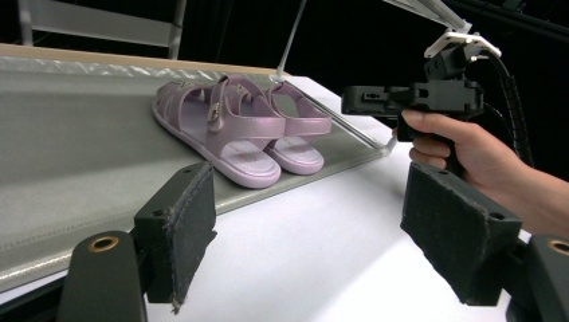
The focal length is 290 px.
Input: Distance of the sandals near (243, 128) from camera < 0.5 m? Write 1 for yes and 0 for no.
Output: 1
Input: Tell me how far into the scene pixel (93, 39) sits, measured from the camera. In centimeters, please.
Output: Roughly 161.3 cm from the viewpoint.
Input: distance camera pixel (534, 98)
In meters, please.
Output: Looks like 1.014 m.
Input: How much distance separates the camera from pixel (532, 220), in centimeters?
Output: It's about 28.6 cm away.
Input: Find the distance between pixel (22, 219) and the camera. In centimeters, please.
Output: Somewhere near 16.7 cm.
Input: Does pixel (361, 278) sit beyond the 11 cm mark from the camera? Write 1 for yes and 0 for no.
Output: 1
